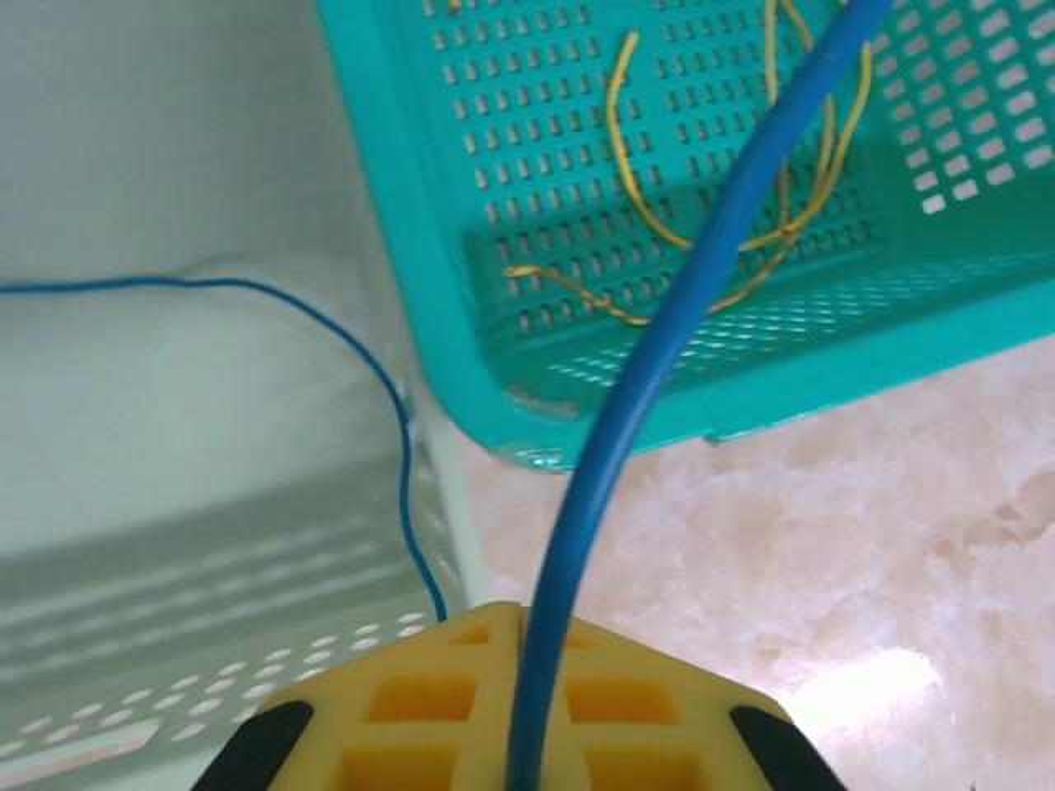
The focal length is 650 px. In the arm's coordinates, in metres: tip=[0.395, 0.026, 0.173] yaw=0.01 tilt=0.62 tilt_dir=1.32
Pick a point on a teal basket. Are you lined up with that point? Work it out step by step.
Teal basket: at (961, 165)
Spot straight below the gripper: (446, 548)
Offset right in the image ≈ 0.203 m
Offset up in the image ≈ 0.155 m
Image right, in the arm's axes = (cos(yaw), sin(yaw)) = (cos(0.01), sin(0.01)) = (1.000, 0.010)
Image up, in the arm's axes = (-sin(yaw), cos(yaw)) = (-0.010, 1.000)
Move = offset right × image right + offset up × image up = 0.203 × (1.000, 0.010) + 0.155 × (-0.010, 1.000) = (0.201, 0.157) m
Target = tip + move = (0.395, 0.026) + (0.201, 0.157) = (0.596, 0.183) m
Distance to move = √(0.201² + 0.157²) = 0.255 m
Lined up (within 0.02 m)? 0.255 ≥ 0.02, so no
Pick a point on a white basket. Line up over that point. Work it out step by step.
White basket: at (203, 547)
Spot straight below the gripper: (446, 548)
Offset right in the image ≈ -0.088 m
Offset up in the image ≈ 0.000 m
Image right, in the arm's axes = (cos(yaw), sin(yaw)) = (cos(0.01), sin(0.01)) = (1.000, 0.010)
Image up, in the arm's axes = (-sin(yaw), cos(yaw)) = (-0.010, 1.000)
Move = offset right × image right + offset up × image up = -0.088 × (1.000, 0.010) + 0.000 × (-0.010, 1.000) = (-0.088, -0.001) m
Target = tip + move = (0.395, 0.026) + (-0.088, -0.001) = (0.307, 0.025) m
Distance to move = √((-0.088)² + (-0.001)²) = 0.088 m
Lined up to begin with (within 0.02 m)? 0.088 ≥ 0.02, so no
